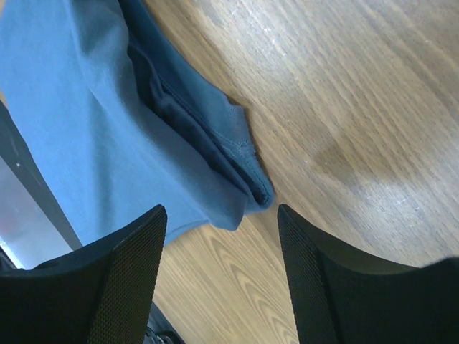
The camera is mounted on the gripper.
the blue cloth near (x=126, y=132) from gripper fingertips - 0.074 m.
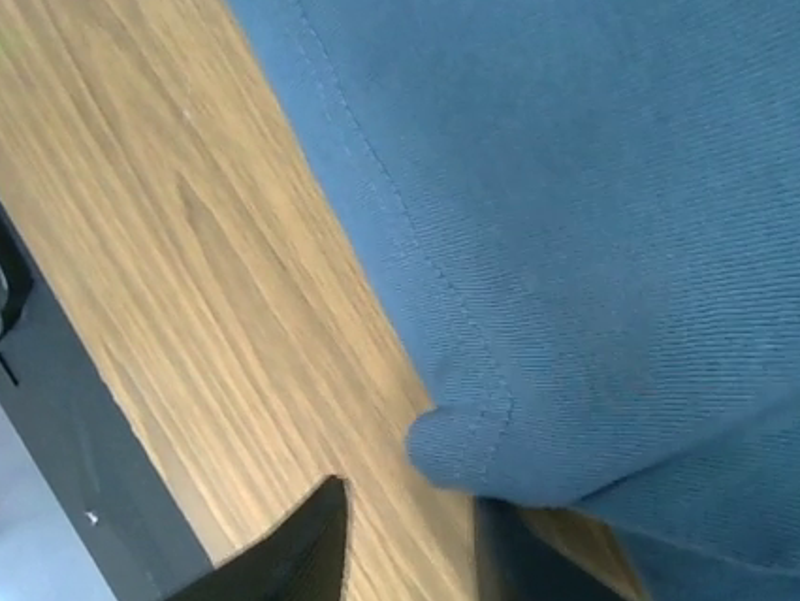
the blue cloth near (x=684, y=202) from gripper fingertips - 0.079 m.
